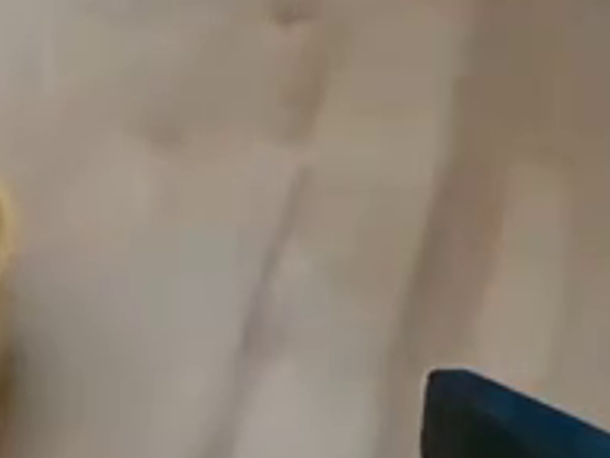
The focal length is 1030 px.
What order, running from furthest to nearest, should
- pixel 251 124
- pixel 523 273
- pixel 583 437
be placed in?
pixel 251 124 > pixel 523 273 > pixel 583 437

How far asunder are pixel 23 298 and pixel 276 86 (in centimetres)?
13.8

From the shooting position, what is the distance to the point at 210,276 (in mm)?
351

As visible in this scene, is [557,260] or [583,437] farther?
[557,260]

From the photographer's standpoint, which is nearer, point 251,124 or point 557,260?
point 557,260

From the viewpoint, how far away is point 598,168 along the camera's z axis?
39.5 cm

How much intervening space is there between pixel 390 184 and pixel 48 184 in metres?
0.124

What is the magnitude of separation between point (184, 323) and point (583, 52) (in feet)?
0.669

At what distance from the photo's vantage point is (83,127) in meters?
0.394

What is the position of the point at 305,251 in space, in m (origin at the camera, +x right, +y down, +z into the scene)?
(-0.001, 0.008, 0.361)

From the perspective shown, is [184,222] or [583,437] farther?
[184,222]

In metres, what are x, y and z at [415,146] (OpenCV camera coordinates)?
(0.039, -0.030, 0.397)

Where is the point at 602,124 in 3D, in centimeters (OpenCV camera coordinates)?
(10.7, -3.8, 41.0)

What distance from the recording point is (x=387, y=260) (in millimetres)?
361

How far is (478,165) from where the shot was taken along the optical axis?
0.392m

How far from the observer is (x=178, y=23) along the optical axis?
437mm

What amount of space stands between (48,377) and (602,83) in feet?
0.794

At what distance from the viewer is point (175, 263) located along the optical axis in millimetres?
354

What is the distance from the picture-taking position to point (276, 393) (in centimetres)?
32.4

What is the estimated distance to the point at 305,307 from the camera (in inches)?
13.60

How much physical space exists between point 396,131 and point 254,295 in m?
0.095

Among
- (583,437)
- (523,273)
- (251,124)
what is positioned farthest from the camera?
(251,124)

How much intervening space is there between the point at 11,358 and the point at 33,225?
57mm
